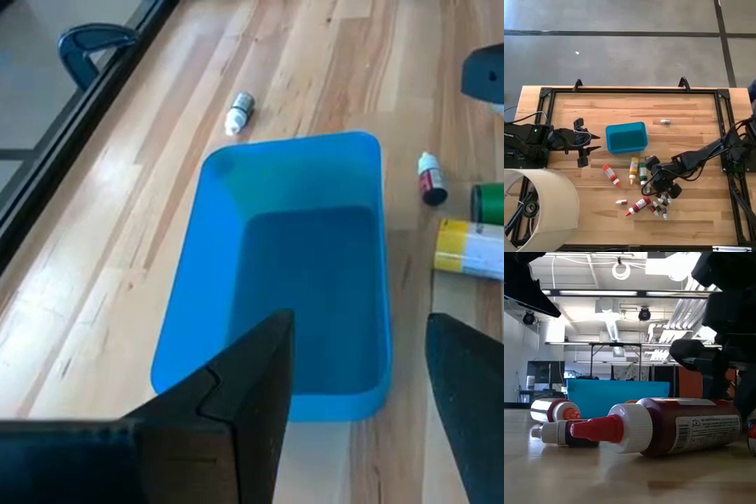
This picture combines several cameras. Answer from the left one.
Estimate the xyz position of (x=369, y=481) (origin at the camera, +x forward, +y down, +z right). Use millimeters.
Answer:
(242, 127, 65)

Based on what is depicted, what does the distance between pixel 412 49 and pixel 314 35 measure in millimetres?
119

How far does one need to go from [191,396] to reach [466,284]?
26.9cm

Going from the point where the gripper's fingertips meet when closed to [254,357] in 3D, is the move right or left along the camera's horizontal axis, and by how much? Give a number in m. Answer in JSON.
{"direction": "left", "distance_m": 0.028}

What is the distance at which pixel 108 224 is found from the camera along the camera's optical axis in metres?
0.426

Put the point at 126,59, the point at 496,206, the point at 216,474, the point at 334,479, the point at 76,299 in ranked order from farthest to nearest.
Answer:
1. the point at 126,59
2. the point at 76,299
3. the point at 496,206
4. the point at 334,479
5. the point at 216,474

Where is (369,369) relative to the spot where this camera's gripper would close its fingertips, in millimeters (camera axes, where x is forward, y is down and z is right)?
(168, 53, 45)

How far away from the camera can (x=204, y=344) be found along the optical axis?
0.973ft

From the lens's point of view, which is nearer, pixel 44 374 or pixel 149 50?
pixel 44 374

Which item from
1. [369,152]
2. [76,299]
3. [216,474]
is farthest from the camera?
[76,299]

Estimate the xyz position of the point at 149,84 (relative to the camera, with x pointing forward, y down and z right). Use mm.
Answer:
(545, -191, -115)

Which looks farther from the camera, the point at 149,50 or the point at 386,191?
the point at 149,50

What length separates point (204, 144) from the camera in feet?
1.488

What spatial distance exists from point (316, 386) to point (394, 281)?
9.2 centimetres

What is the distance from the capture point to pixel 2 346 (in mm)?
380

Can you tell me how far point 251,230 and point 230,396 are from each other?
30.5cm

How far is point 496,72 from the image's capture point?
0.794ft

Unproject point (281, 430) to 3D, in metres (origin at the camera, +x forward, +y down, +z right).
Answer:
(0.089, 0.035, 0.006)

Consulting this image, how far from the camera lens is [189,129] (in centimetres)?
47.4

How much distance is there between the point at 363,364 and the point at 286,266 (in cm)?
9.6

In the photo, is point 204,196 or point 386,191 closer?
point 204,196

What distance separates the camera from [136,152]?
47.7cm

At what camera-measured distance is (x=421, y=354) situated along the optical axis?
0.272 m

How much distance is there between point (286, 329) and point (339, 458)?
0.196m

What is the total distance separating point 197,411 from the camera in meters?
0.063

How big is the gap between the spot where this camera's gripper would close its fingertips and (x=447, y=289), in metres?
0.211

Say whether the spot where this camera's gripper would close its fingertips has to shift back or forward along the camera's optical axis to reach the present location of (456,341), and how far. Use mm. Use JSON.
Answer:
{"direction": "back", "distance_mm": 23}
